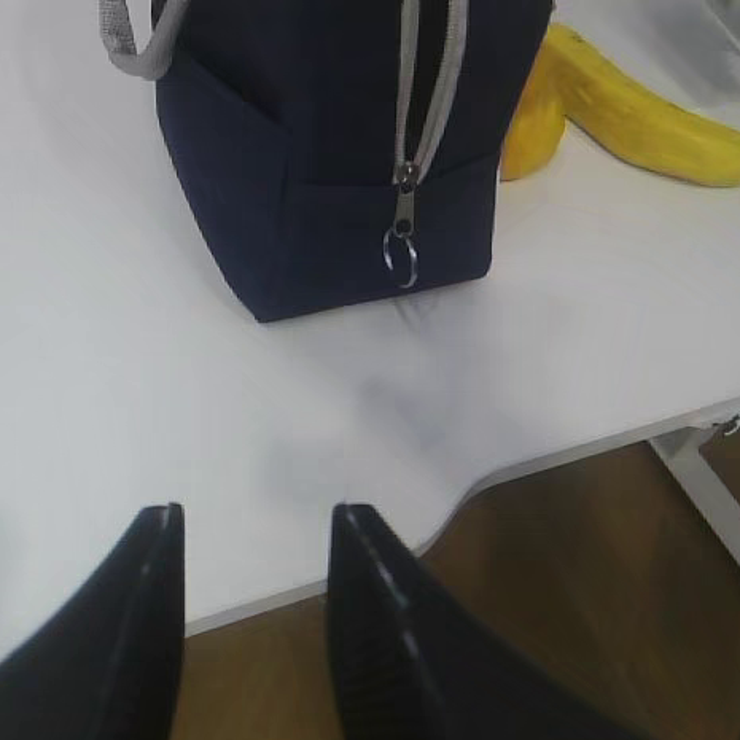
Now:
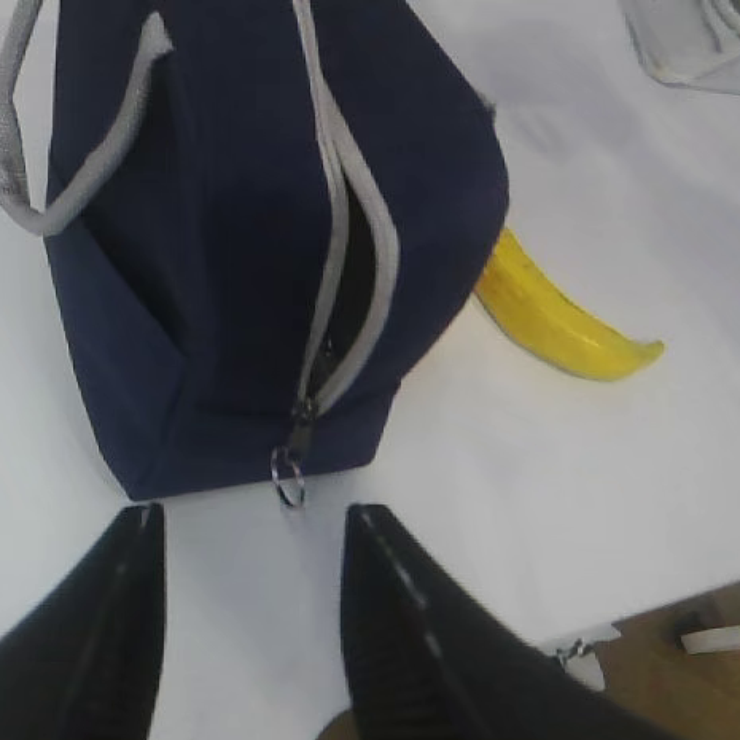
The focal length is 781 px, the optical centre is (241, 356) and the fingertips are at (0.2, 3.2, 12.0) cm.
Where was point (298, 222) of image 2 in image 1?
out of view
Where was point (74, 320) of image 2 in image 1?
[188, 165]
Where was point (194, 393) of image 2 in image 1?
[300, 171]
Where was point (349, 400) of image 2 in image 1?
[448, 163]
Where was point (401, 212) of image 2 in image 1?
out of view
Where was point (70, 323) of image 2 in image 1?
[185, 173]
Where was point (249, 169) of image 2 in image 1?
out of view
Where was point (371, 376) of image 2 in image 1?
[465, 130]
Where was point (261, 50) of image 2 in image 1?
out of view
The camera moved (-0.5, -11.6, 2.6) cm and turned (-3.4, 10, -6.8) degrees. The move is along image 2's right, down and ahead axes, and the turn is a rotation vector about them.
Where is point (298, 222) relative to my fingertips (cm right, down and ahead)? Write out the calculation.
Match in image 1: out of view, so can't triangulate
Estimated depth ~ 23.8 cm
Right of the camera = (x - centre x) * depth / focal length = (298 - 241) * 23.8 / 781 = 1.7 cm
Down from the camera = (y - centre y) * depth / focal length = (222 - 356) * 23.8 / 781 = -4.1 cm
Offset = (right, down, depth) - fingertips = (1.7, -4.1, 23.8) - (0.2, 3.2, 12.0) = (1.5, -7.3, 11.8) cm
Would closing now pinch that exact spot? no
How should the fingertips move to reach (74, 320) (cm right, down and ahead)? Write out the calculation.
Match in image 1: (188, 165)
Lens distortion: small
Without the rotation = (188, 165) rotated by (3.4, -10, 6.8) degrees = (73, 96)
Parallax in y = 96 - 320 = -224 px
Pixels from centre = 96 - 356 = -260 px
Depth = (focal length * move down - pixels from centre * move ahead) / parallax = (781 * (-11.6) - (-260) * 2.6) / (-224) = (-9059.6 - (-676)) / (-224) = -8383.6 / (-224) = 37.4 cm
Right of the camera = (x - centre x) * depth / focal length = (74 - 241) * 37.4 / 781 = -8.0 cm
Down from the camera = (y - centre y) * depth / focal length = (320 - 356) * 37.4 / 781 = -1.7 cm
Offset = (right, down, depth) - fingertips = (-8.0, -1.7, 37.4) - (0.2, 3.2, 12.0) = (-8.2, -4.9, 25.4) cm
Would closing now pinch that exact spot? no
